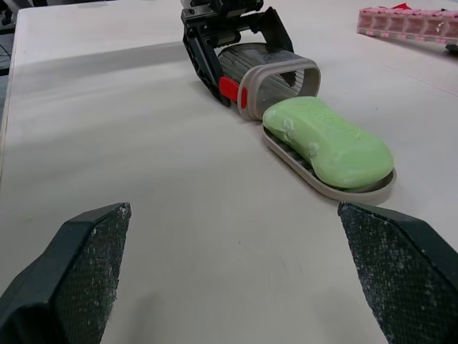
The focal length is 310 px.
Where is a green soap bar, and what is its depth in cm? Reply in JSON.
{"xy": [348, 158], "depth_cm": 17.1}
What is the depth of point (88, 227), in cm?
7.4
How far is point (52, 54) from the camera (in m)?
0.378
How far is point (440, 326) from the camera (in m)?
0.061
